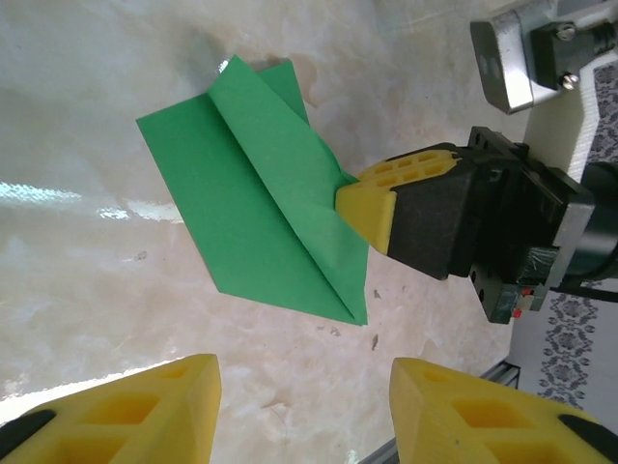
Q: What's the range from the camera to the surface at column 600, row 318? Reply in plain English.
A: It's about 66.3 centimeters away.
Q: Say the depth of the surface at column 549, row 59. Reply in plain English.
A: Depth: 13.8 centimeters.
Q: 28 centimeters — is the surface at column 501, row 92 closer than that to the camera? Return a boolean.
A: true
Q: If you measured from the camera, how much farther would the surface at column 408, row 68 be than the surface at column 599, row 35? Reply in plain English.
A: The gap is 16.9 centimeters.
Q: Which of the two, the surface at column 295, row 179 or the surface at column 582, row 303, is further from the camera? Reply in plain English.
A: The surface at column 582, row 303, it's more distant.
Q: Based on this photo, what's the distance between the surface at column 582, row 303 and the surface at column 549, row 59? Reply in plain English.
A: I get 70.7 centimeters.
